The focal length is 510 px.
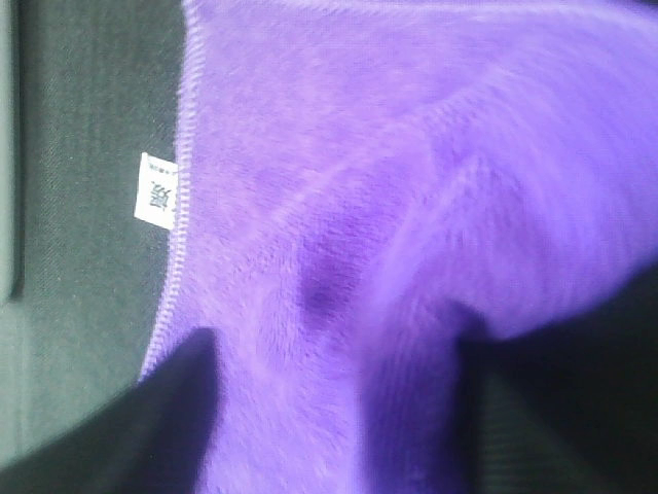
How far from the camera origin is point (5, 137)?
0.272 metres

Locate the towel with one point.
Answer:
(339, 154)

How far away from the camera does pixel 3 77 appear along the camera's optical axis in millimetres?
260

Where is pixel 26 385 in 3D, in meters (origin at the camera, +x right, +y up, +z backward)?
(-0.187, -0.096, -0.320)

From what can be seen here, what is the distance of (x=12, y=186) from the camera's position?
0.928ft

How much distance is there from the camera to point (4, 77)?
0.854ft

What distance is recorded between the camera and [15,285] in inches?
12.11

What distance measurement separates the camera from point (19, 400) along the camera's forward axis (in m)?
0.330

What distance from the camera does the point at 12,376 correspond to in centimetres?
33.1

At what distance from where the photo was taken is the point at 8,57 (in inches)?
10.08
